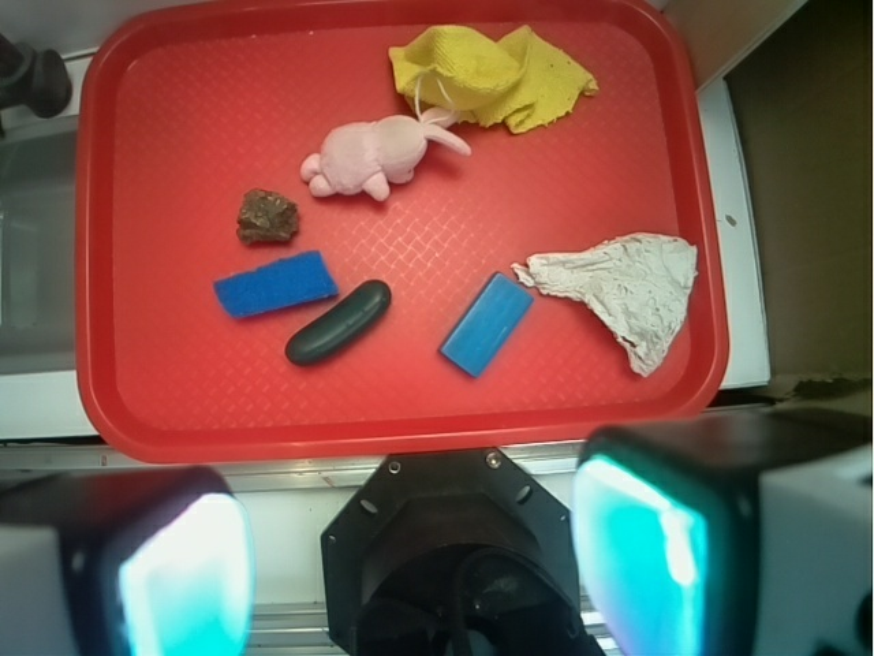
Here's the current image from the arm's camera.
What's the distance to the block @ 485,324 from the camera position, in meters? The depth is 0.269m.
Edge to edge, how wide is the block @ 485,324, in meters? I'd estimate 0.029m.
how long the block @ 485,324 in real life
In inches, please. Around 2.4in, longest side.
